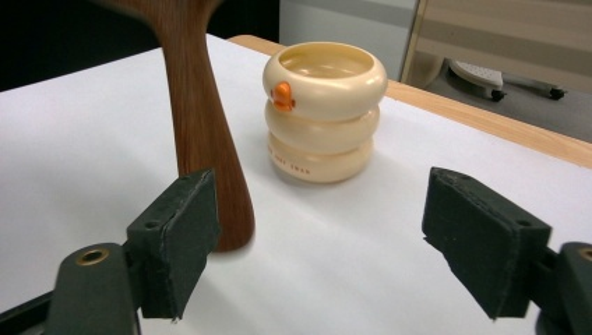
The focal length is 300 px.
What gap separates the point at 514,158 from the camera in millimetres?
309

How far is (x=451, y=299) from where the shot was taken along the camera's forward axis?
197 mm

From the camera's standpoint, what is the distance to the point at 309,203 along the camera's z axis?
0.856ft

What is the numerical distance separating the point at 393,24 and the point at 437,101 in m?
1.090

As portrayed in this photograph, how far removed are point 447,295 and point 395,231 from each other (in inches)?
2.23

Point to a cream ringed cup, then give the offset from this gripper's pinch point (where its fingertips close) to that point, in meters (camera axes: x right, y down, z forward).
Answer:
[324,113], offset (0.013, -0.046, 0.113)

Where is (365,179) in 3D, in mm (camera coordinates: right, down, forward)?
(65, 11, 284)

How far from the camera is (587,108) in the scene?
1.587 m

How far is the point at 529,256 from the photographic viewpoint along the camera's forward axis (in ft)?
0.219

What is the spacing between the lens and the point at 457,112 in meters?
0.412

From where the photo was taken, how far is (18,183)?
10.78 inches

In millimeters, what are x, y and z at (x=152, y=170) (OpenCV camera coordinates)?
(-136, 4, 289)

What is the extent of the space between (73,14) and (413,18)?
1222 mm

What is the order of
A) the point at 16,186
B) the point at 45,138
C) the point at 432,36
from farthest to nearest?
the point at 432,36 > the point at 45,138 > the point at 16,186

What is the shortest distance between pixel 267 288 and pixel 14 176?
0.265 metres

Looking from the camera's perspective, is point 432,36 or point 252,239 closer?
point 252,239

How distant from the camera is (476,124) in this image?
0.386 metres

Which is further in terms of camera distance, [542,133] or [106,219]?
[542,133]
